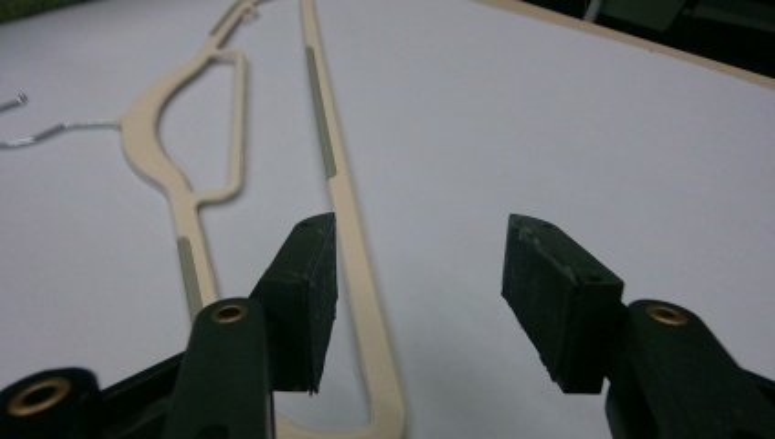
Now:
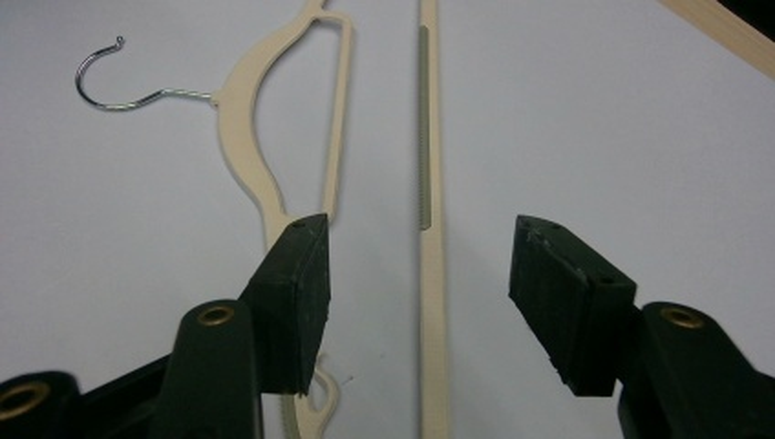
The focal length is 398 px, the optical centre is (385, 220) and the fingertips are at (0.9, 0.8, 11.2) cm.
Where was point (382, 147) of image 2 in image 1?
[283, 131]
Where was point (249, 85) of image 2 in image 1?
[151, 109]
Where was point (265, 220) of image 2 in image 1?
[172, 201]
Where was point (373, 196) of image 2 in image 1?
[279, 166]
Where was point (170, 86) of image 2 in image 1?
[74, 122]
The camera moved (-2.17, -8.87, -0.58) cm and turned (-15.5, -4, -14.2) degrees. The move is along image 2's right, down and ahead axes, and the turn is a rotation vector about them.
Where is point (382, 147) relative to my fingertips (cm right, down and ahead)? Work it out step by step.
Same point in image 1: (283, 131)
Lens distortion: small
Corrected for the turn = (283, 131) rotated by (15.5, 4, 14.2) degrees = (344, -11)
Shift in y = -11 - 147 = -158 px
Pixels from centre = -11 - 220 = -231 px
Depth = (focal length * move down - pixels from centre * move ahead) / shift = (398 * (-8.87) - (-231) * (-0.58)) / (-158) = (-3530.26 - 133.98) / (-158) = -3664.24 / (-158) = 23.2 cm
Right of the camera = (x - centre x) * depth / focal length = (382 - 385) * 23.2 / 398 = -0.2 cm
Down from the camera = (y - centre y) * depth / focal length = (147 - 220) * 23.2 / 398 = -4.3 cm
Offset = (right, down, depth) - fingertips = (-0.2, -4.3, 23.2) - (0.9, 0.8, 11.2) = (-1.1, -5.1, 12.0) cm
Is that point where the fingertips would close? no
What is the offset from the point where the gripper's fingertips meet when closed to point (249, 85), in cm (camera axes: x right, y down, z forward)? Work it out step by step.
Same point in image 1: (151, 109)
Lens distortion: small
Corrected for the turn = (151, 109) rotated by (15.5, 4, 14.2) degrees = (208, -72)
Shift in y = -72 - 85 = -157 px
Pixels from centre = -72 - 220 = -292 px
Depth = (focal length * move down - pixels from centre * move ahead) / shift = (398 * (-8.87) - (-292) * (-0.58)) / (-157) = (-3530.26 - 169.36) / (-157) = -3699.62 / (-157) = 23.6 cm
Right of the camera = (x - centre x) * depth / focal length = (249 - 385) * 23.6 / 398 = -8.1 cm
Down from the camera = (y - centre y) * depth / focal length = (85 - 220) * 23.6 / 398 = -8.0 cm
Offset = (right, down, depth) - fingertips = (-8.1, -8.0, 23.6) - (0.9, 0.8, 11.2) = (-9.0, -8.8, 12.4) cm
Is that point where the fingertips would close? no
